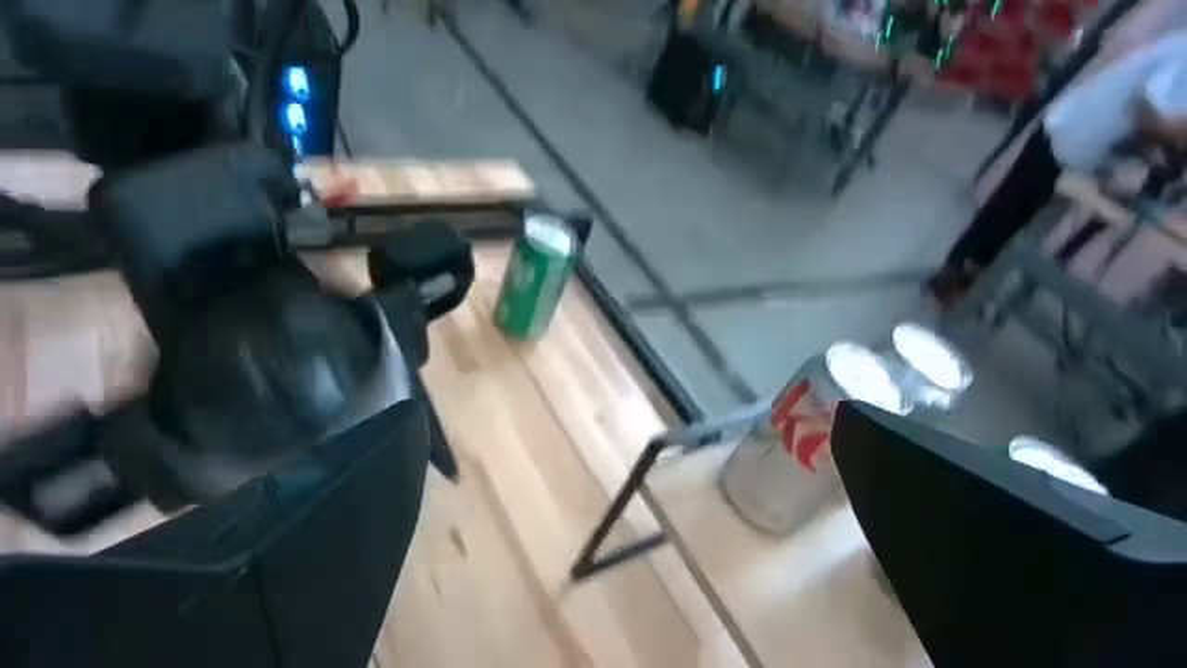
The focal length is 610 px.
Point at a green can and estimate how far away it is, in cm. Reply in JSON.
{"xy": [546, 251], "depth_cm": 58.9}
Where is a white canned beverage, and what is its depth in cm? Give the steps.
Position in the image: (781, 481)
Edge pixels: (742, 516), (880, 359)
Size in pixels = √((880 - 742)² + (516 - 359)²) = 209 px
Actual size ≈ 13.0 cm
Distance = focal length × actual size / size in pixels = 610 × 13.0 / 209 = 37.9 cm
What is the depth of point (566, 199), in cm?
254.1
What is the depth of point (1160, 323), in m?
2.29
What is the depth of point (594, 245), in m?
2.35
